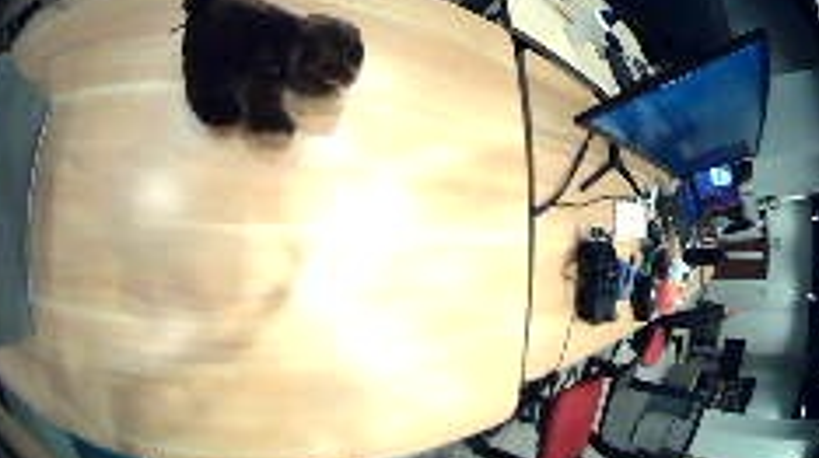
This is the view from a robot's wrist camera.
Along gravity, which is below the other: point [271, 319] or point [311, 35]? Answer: Of point [271, 319] and point [311, 35], point [271, 319] is lower.
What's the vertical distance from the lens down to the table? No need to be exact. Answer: The camera is 12 inches above the table.
